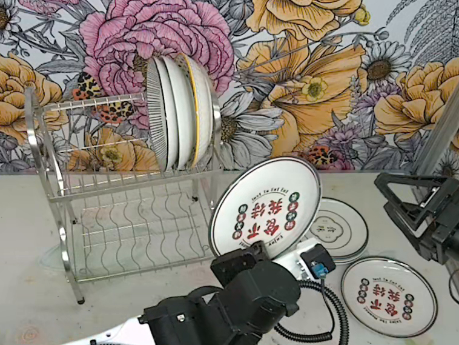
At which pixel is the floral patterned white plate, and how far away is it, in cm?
(381, 291), 100.8 cm
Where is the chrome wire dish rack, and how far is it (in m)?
(86, 111), 1.126 m
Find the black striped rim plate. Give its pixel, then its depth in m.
(160, 94), 0.723 m
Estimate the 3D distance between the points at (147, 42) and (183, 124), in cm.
35.1
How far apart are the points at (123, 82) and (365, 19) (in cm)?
53.9
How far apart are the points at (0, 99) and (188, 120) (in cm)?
57.3
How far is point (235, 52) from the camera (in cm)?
101.2
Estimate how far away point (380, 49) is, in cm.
100.9
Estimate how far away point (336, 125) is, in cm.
116.8
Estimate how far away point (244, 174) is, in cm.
77.3
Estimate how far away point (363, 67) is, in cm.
104.0
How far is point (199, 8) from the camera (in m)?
0.938
